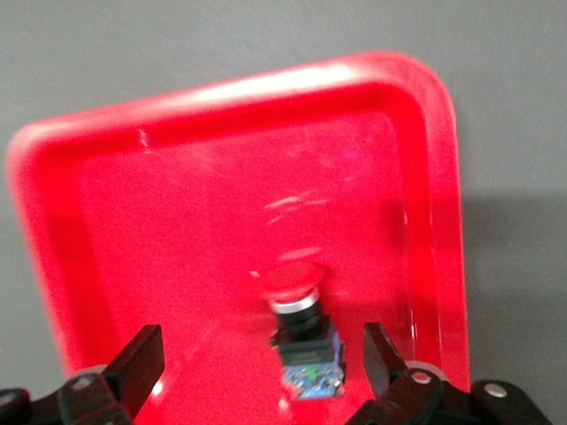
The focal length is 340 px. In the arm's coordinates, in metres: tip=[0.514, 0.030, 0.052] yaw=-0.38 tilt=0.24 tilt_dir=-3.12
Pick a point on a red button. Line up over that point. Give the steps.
Red button: pixel (301, 323)
Spot straight below the gripper: (281, 313)
Error right in the picture ≈ 0.011 m
Error up in the picture ≈ -0.006 m
Picture right, in the arm's axes = (cos(yaw), sin(yaw)) = (cos(-0.38), sin(-0.38)) = (0.929, -0.371)
Picture up, in the arm's axes = (-sin(yaw), cos(yaw)) = (0.371, 0.929)
Move = error right · picture right + error up · picture up = 0.011 · (0.929, -0.371) + (-0.006) · (0.371, 0.929) = (0.008, -0.010) m
New position = tip + move = (0.514, 0.030) + (0.008, -0.010) = (0.522, 0.020) m
Length of the move = √(0.008² + (-0.010)²) = 0.013 m
Already lined up (within 0.02 m)? 0.013 < 0.02, so yes
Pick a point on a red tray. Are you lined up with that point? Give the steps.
Red tray: pixel (177, 204)
Spot straight below the gripper: (281, 313)
Error right in the picture ≈ -0.076 m
Error up in the picture ≈ 0.059 m
Picture right, in the arm's axes = (cos(yaw), sin(yaw)) = (cos(-0.38), sin(-0.38)) = (0.929, -0.371)
Picture up, in the arm's axes = (-sin(yaw), cos(yaw)) = (0.371, 0.929)
Move = error right · picture right + error up · picture up = -0.076 · (0.929, -0.371) + 0.059 · (0.371, 0.929) = (-0.049, 0.083) m
New position = tip + move = (0.514, 0.030) + (-0.049, 0.083) = (0.465, 0.113) m
Length of the move = √((-0.049)² + 0.083²) = 0.096 m
Lined up (within 0.02 m)? 0.096 ≥ 0.02, so no
